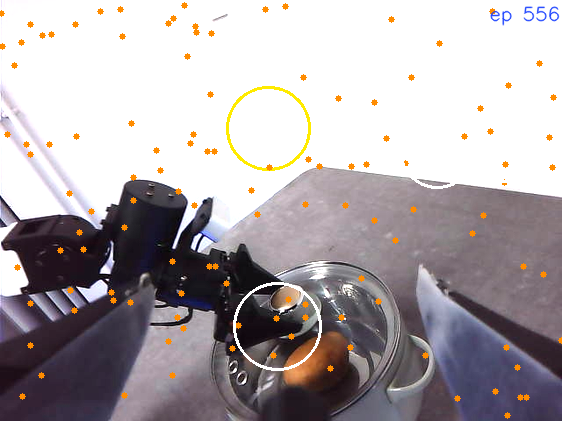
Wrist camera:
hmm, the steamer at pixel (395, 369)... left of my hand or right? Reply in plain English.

The answer is right.

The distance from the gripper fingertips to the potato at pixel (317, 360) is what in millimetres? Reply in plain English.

Something like 386 millimetres.

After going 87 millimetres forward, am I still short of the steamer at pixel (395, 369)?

Yes

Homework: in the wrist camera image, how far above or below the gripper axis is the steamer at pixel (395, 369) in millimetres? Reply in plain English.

223 millimetres down relative to the gripper axis.

